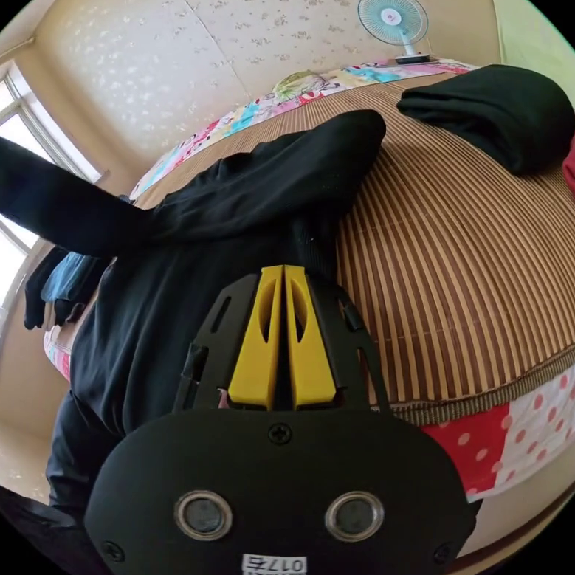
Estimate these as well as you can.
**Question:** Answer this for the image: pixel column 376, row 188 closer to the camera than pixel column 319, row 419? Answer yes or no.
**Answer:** No

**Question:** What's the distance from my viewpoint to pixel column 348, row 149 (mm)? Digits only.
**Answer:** 173

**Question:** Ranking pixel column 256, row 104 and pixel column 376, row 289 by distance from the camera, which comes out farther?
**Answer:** pixel column 256, row 104

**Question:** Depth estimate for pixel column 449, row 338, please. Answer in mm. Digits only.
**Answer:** 105

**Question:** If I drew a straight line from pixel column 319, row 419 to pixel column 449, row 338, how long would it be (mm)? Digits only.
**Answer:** 109

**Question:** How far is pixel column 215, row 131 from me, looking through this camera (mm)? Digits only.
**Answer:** 918

